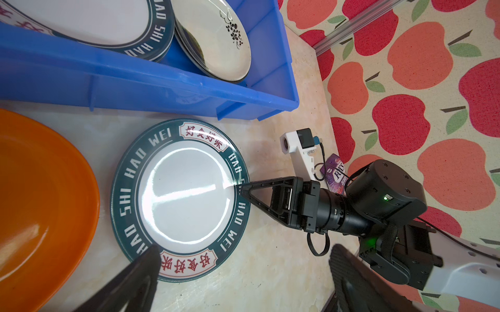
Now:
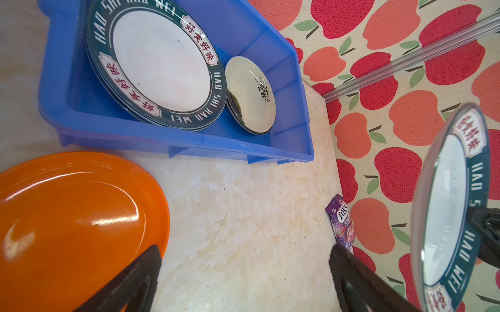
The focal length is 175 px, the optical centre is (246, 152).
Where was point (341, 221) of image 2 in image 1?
[337, 180]
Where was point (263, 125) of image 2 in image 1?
[235, 73]
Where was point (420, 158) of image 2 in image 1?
[423, 103]
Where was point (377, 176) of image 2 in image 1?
[376, 130]
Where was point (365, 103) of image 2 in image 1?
[360, 48]
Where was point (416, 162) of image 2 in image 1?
[418, 108]
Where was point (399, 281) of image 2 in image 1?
hidden
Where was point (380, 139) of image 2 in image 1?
[378, 88]
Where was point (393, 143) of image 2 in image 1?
[392, 90]
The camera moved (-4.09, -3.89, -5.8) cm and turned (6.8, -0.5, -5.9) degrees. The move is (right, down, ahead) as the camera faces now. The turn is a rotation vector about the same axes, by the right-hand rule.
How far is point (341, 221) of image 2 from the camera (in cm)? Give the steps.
Match in image 1: (337, 180)
Lens distortion: small
Without the rotation = (337, 180) rotated by (-6.8, 0.5, 5.9) degrees = (337, 212)
Disparity in y = 212 - 221 = -9 px, too small to triangulate
Depth by eye ~ 56.1 cm
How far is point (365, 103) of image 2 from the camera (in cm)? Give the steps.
Match in image 1: (360, 48)
Lens distortion: small, but non-square pixels can throw off triangulation
Depth by eye ~ 73.3 cm
